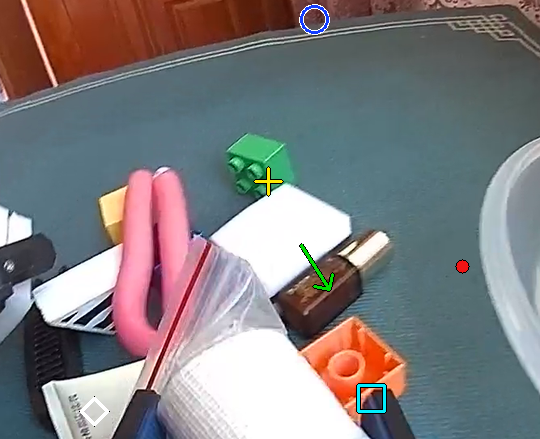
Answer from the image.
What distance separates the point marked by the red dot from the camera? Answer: 22.4 cm.
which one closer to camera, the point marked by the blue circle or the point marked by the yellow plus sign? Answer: The point marked by the yellow plus sign.
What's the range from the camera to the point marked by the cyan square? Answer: 10.1 cm.
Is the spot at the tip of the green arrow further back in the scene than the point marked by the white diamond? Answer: Yes.
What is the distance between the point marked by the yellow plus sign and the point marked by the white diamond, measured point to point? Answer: 15.8 cm.
